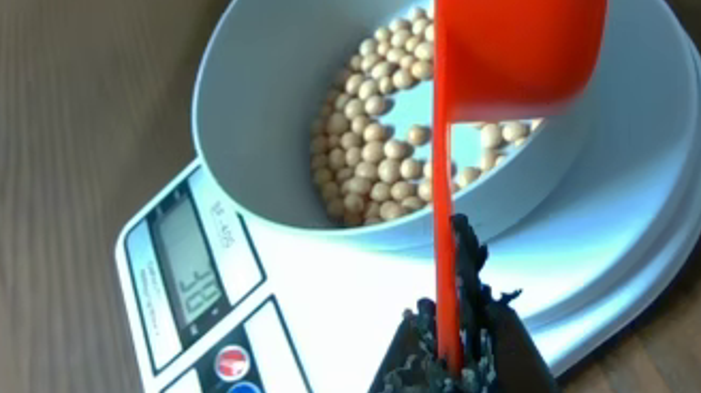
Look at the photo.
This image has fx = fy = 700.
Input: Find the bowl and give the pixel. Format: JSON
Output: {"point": [266, 60]}
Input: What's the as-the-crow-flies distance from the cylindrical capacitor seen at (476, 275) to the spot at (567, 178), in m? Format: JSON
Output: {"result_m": null}
